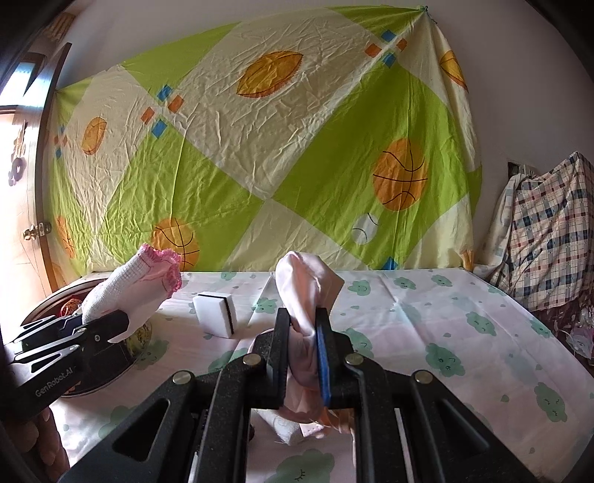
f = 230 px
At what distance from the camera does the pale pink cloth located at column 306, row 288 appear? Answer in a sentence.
It's 4.7 inches away.
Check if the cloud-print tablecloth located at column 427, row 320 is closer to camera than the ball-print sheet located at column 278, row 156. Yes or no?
Yes
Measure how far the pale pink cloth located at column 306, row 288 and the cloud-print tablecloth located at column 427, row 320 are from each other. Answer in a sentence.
My estimate is 10.5 inches.
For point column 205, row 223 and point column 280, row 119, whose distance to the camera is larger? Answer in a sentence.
The farther one is point column 205, row 223.
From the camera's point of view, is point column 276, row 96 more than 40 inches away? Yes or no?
No
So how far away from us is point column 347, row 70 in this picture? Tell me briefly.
About 14.3 inches from the camera.
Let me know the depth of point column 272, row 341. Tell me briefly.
About 3.5 inches from the camera.
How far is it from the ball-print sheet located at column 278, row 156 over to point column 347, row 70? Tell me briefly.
10.0 inches or so.
